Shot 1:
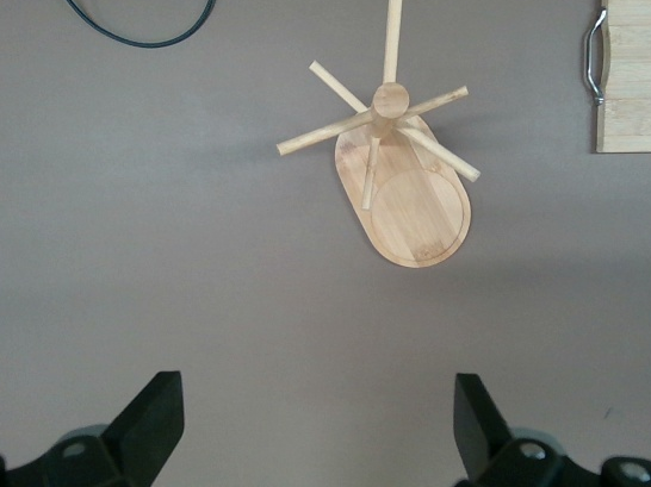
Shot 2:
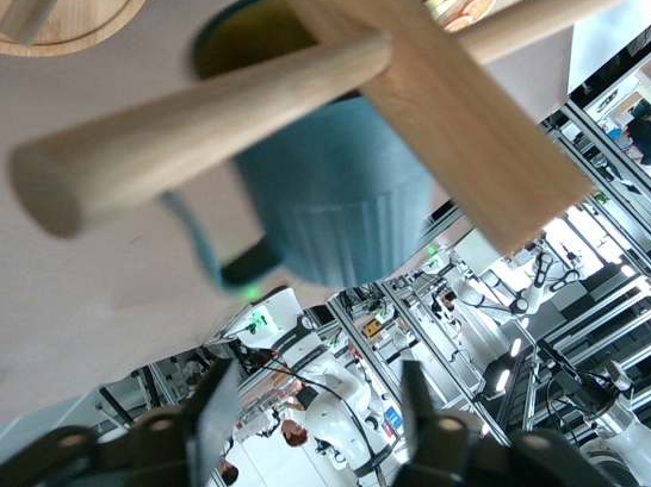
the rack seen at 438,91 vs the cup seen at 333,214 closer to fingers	the cup
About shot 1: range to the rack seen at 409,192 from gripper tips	0.450 m
